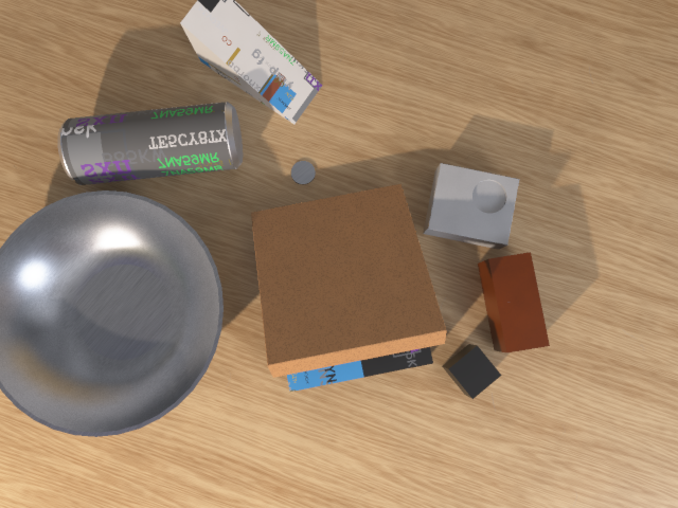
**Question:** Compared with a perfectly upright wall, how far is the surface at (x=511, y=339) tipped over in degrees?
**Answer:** 89

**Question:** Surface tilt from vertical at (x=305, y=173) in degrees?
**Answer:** 90

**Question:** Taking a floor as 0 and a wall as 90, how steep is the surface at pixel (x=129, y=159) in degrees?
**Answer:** 41

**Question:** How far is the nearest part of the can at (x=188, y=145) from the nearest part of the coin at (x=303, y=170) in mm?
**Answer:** 41

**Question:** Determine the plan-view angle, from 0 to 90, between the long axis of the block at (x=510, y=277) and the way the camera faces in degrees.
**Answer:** 8

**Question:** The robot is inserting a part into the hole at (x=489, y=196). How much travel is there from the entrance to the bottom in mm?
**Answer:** 3

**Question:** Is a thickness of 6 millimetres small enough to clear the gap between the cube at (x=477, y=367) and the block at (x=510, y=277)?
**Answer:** yep

